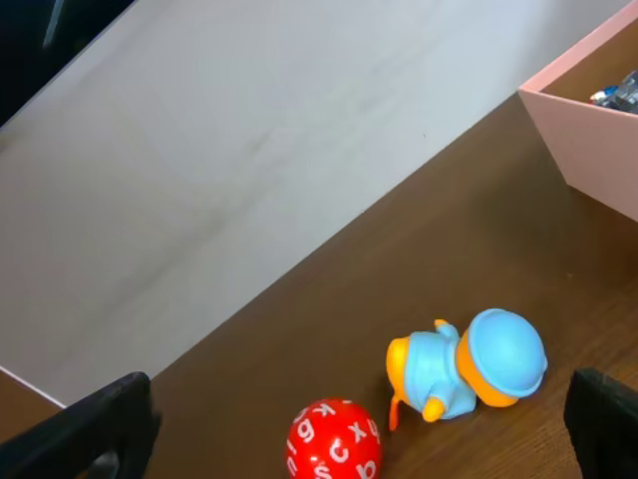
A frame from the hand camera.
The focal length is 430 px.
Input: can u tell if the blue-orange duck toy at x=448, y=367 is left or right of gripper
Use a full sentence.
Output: Relative to my fingers, the blue-orange duck toy at x=448, y=367 is on my right.
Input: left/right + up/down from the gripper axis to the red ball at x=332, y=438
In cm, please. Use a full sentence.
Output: The gripper should go 1.9 centimetres to the left and 15.3 centimetres down.
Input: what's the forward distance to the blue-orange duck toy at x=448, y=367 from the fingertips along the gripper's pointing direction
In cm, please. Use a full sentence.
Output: Counting only the direction the gripper points, the blue-orange duck toy at x=448, y=367 is ahead of the jaw tips by 14.1 centimetres.
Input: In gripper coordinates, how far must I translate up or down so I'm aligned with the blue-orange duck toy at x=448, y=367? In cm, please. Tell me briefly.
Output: Move the gripper 12.2 centimetres down.
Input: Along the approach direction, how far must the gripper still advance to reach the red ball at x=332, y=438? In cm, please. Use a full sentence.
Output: The red ball at x=332, y=438 lies ahead of the gripper tips, along the gripper axis, by 11.3 centimetres.
